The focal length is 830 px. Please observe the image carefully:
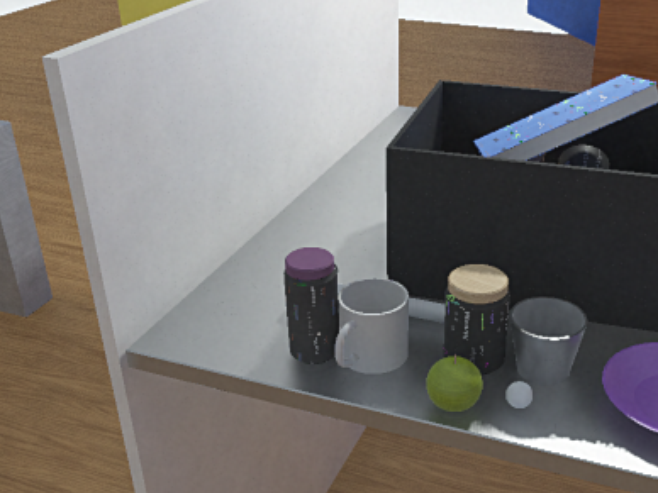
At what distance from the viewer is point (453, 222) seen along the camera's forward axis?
3.585ft

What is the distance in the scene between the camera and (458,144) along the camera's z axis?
1.354m

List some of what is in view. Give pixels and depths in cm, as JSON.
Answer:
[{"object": "jar", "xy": [311, 304], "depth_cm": 99.2}]

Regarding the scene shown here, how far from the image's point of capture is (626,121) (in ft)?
4.059

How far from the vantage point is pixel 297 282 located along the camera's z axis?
0.984 metres

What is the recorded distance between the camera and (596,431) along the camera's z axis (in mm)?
904

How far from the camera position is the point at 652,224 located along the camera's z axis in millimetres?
996

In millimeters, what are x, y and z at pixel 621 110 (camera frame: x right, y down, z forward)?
(379, -176, 1047)

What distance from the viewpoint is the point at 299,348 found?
1029mm

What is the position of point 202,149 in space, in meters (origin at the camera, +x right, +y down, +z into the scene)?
(-0.173, -0.135, 1.183)

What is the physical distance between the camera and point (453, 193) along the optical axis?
3.520ft
